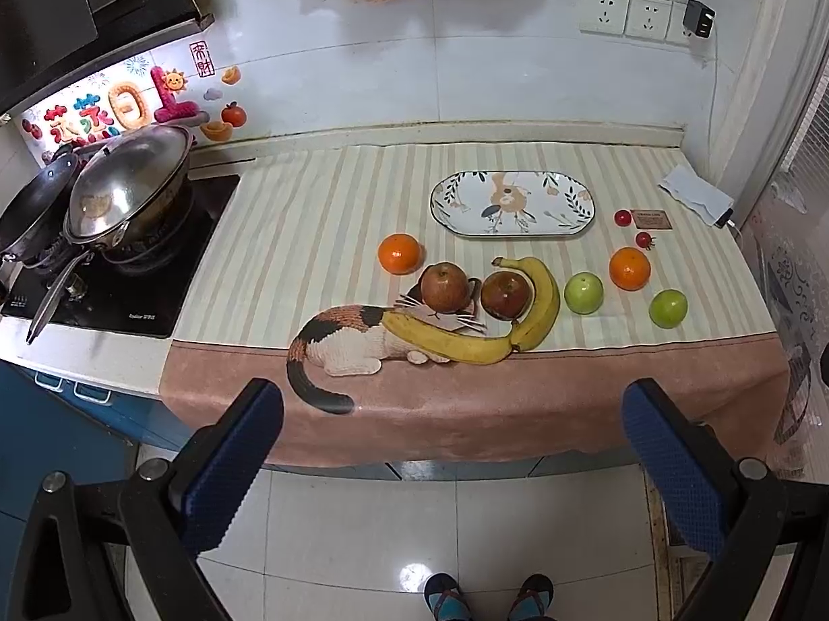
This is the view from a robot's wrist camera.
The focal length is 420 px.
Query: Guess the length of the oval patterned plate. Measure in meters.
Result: Measured end to end, the oval patterned plate is approximately 0.277 metres.
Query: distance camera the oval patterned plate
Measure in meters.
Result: The depth at the oval patterned plate is 0.675 metres.
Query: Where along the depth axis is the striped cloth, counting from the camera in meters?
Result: Seen from the camera, the striped cloth lies at a depth of 0.696 metres.
